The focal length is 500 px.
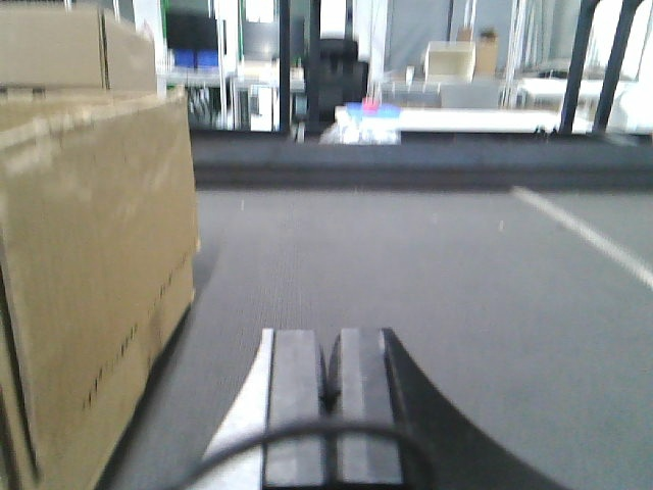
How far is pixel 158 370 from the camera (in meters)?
0.411

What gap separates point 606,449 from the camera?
33.3 centimetres

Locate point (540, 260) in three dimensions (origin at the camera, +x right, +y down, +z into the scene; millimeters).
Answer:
(269, 42, 639)

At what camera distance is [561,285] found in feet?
1.878

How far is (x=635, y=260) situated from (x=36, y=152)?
672 mm

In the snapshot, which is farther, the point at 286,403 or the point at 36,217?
the point at 36,217

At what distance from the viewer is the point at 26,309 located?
217 millimetres

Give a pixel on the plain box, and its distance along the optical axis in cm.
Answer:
(93, 287), 28.3 cm

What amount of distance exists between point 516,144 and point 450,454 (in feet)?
3.342

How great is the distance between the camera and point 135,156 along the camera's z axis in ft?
1.134

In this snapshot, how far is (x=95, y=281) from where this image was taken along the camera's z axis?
11.20 inches

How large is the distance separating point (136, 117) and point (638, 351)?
1.489 ft

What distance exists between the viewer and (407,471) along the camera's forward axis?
71mm

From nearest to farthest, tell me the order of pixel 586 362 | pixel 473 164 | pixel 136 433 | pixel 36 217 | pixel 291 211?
pixel 36 217 < pixel 136 433 < pixel 586 362 < pixel 291 211 < pixel 473 164

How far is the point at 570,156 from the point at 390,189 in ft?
1.211

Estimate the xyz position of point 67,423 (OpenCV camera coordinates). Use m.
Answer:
(-0.130, 0.099, 0.256)

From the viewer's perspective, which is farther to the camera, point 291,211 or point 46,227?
point 291,211

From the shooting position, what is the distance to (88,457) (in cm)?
28.4
